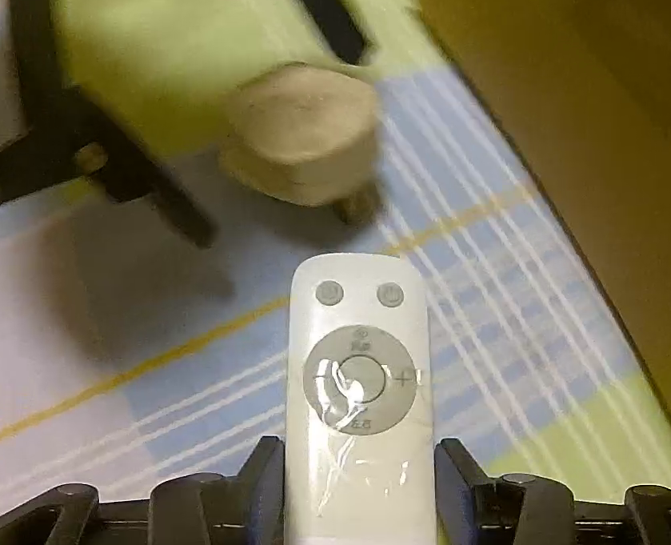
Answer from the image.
As the crow flies, the remote near <359, 396> to pixel <423, 41> is 15.9 cm.
Measured from the camera, the closer of pixel <423, 41> and the remote near <359, 396> is the remote near <359, 396>.
The distance between the camera and pixel <597, 232> comes out to 15.0 cm.
Between pixel <520, 459> and pixel <361, 412>, the object deeper in the scene is pixel <520, 459>.
The depth of pixel <44, 313> is 17.3 cm.
Pixel <361, 258> has a depth from the camera of 15.1 cm.
The depth of pixel <8, 465> is 15.2 cm.
